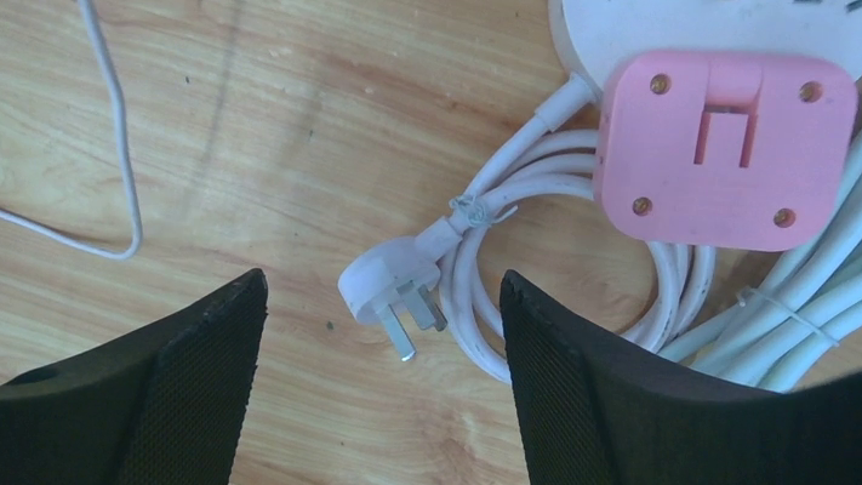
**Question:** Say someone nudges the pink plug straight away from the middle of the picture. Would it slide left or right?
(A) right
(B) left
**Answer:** (A) right

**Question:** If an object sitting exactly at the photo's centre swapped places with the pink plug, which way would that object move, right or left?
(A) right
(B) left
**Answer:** (A) right

